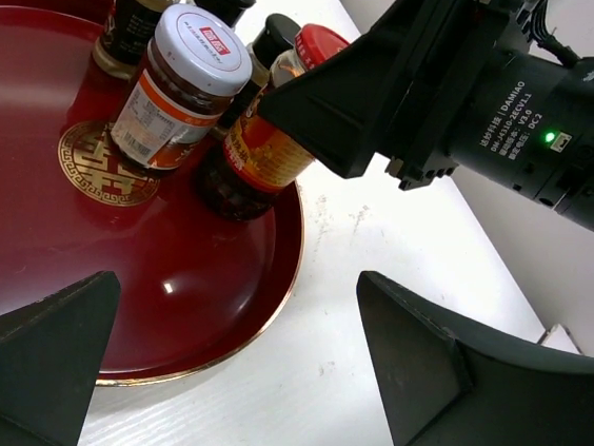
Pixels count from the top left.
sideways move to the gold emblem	10 centimeters to the left.
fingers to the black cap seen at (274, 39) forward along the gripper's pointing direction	20 centimeters.
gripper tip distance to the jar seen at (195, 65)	13 centimeters.
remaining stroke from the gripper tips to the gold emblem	12 centimeters.
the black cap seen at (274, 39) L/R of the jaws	Right.
